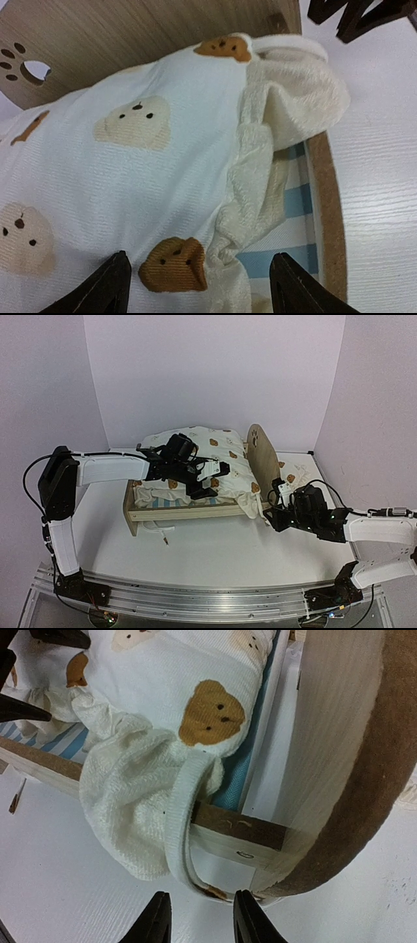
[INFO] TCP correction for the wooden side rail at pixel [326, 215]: 2.7 inches to the right / 0.5 inches up.
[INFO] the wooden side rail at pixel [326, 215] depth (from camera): 4.1 inches.
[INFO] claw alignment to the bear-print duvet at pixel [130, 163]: 1.4 inches to the left / 1.5 inches up.
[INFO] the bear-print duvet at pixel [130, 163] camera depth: 4.1 inches.
